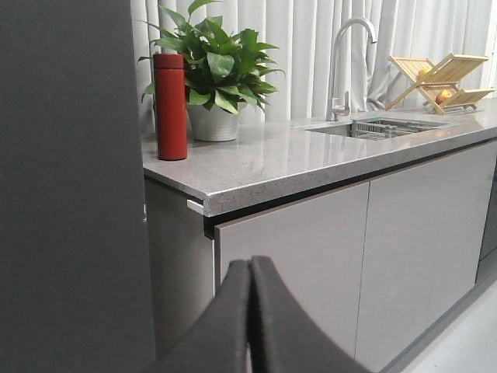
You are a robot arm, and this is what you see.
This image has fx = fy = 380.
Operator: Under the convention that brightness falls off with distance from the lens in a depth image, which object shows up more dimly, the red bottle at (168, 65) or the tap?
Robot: the tap
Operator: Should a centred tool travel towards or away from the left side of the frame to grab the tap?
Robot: away from
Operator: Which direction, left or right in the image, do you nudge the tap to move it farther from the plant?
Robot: right
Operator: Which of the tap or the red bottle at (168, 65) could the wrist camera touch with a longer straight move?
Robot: the tap
